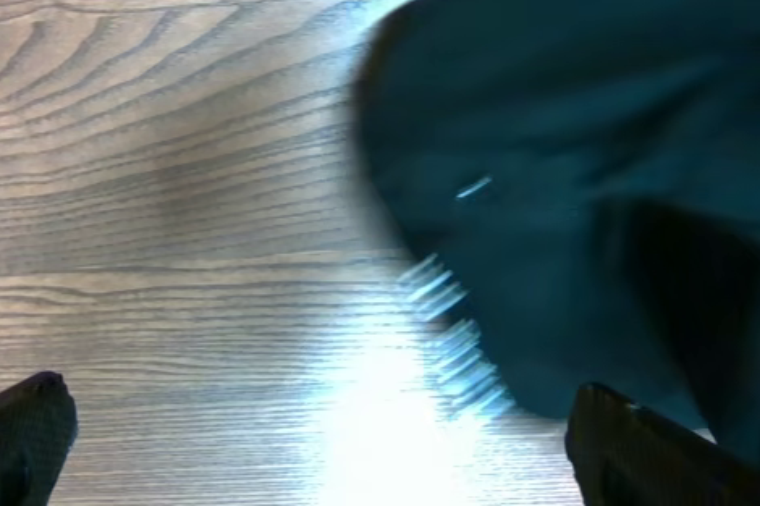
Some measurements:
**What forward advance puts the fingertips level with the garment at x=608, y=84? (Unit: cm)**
Something like 18.0 centimeters.

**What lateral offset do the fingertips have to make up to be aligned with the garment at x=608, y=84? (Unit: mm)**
136 millimeters right or so.

